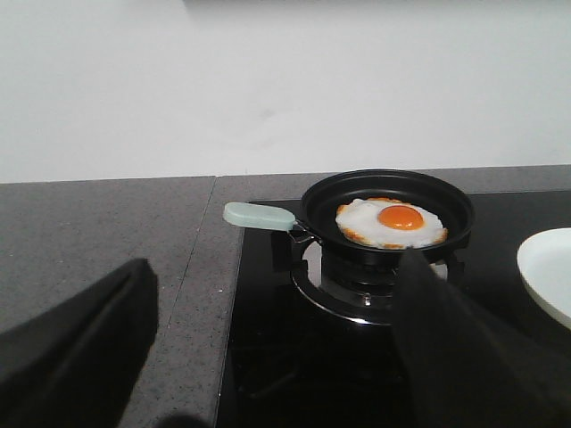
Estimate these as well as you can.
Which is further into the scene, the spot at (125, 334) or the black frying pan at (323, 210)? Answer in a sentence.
As for the spot at (125, 334) and the black frying pan at (323, 210), the farther away is the black frying pan at (323, 210).

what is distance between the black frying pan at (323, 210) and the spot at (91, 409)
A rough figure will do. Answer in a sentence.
From the black frying pan at (323, 210) to the spot at (91, 409) it is 390 millimeters.

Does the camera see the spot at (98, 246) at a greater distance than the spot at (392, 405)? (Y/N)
Y

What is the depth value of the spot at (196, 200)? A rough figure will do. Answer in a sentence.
The range from the camera to the spot at (196, 200) is 652 millimeters.

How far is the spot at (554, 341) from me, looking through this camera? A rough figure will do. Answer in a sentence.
Seen from the camera, the spot at (554, 341) lies at a depth of 381 millimeters.

